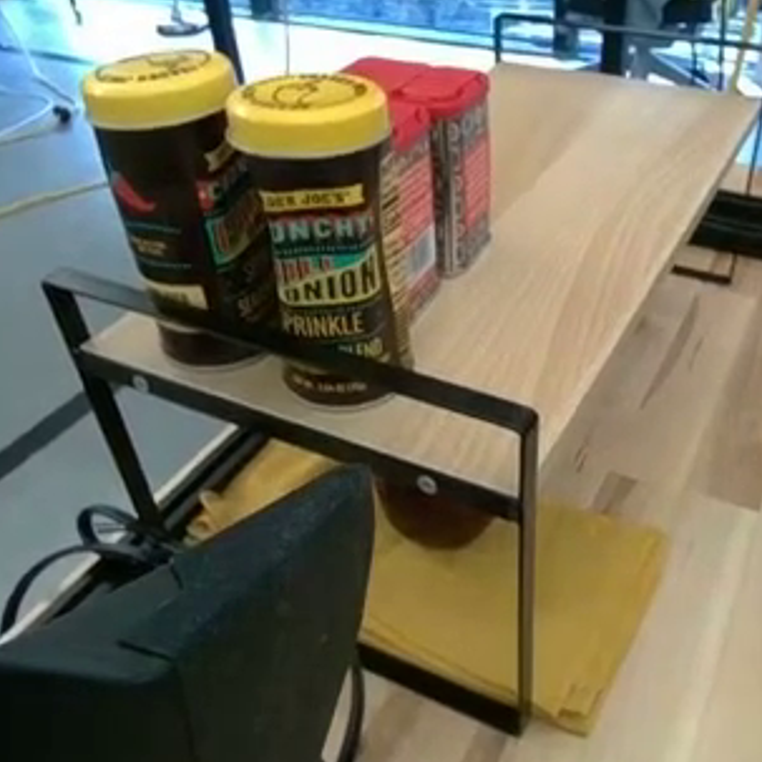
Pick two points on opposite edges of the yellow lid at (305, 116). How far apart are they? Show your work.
Physical span ≈ 4.6 cm
Edge pixels: (230, 121), (386, 111)
Span in the image = √((386 − 230)² + (121 − 111)²) = 156 px
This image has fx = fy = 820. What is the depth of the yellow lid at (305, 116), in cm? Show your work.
Distance = focal length × physical span / span in the image = 820 × 4.6 / 156 = 24.2 cm
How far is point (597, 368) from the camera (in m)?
0.32
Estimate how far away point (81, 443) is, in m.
1.62
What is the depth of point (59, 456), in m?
1.58
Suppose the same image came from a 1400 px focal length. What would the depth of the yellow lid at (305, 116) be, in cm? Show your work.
Distance = focal length × physical span / span in the image = 1400 × 4.6 / 156 = 41.3 cm
